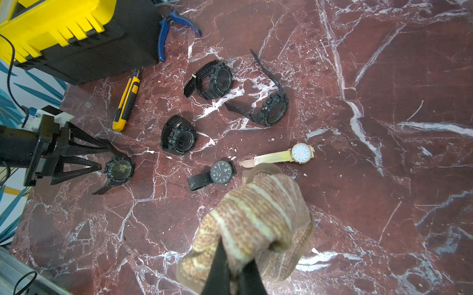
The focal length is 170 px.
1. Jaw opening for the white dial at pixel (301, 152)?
My estimate is 1.2 inches.
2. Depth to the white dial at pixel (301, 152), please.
That's 10.4 inches.
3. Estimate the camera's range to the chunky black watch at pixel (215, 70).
That's 11.9 inches.
